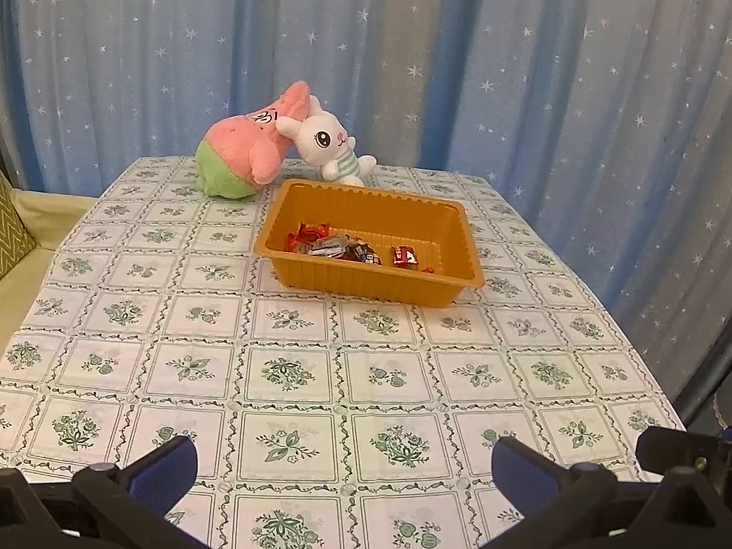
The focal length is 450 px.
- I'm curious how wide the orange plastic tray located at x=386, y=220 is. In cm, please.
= 27.1
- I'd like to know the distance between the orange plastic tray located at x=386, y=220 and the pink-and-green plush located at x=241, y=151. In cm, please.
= 25.5
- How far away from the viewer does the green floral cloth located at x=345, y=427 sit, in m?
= 0.407
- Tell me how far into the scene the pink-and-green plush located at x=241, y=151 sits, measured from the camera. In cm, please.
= 66.6
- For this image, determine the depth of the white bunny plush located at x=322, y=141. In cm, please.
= 71.1
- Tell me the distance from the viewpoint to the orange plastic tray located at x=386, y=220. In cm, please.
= 66.5
